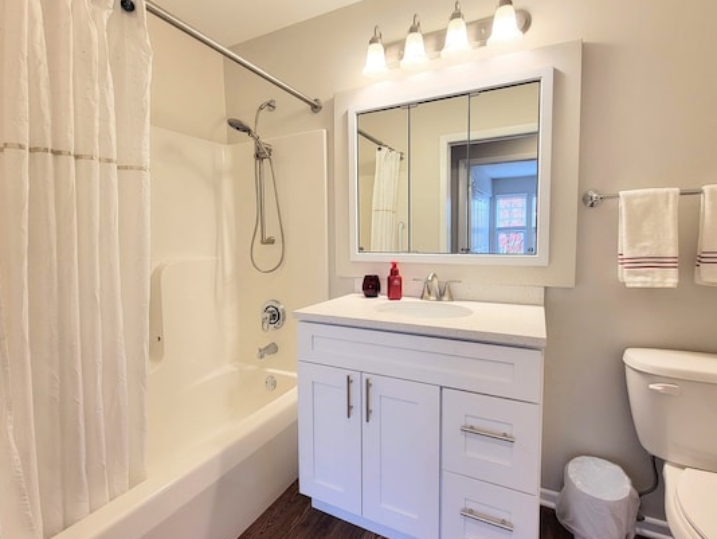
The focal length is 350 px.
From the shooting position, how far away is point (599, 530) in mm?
1174

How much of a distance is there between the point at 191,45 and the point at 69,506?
2190 millimetres

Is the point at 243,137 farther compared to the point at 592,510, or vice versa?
the point at 243,137

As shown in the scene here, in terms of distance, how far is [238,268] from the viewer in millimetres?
2255

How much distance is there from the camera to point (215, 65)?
7.07ft

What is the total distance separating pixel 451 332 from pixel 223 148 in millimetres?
1829

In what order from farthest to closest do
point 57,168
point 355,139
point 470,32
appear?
point 355,139 → point 470,32 → point 57,168

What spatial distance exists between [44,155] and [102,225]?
0.72 ft

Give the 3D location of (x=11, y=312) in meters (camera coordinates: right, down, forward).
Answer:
(-0.86, 0.11, 0.91)

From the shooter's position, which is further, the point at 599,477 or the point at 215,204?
the point at 215,204

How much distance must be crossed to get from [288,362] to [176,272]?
78cm

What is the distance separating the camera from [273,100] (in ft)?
6.64

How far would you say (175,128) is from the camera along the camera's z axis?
1.97 metres

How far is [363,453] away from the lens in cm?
128

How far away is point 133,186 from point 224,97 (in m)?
1.30

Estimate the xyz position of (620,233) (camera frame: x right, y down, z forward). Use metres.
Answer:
(0.95, -0.13, 1.22)

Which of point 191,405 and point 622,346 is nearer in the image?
point 622,346

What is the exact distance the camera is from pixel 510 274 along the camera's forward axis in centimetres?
149

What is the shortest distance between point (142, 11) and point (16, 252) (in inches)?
34.2

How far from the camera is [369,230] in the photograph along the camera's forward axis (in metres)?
1.82

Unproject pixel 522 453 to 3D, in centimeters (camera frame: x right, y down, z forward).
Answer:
(50, 55, 103)

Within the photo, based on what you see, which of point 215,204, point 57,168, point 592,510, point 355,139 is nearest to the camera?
point 57,168

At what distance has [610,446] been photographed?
1365 millimetres
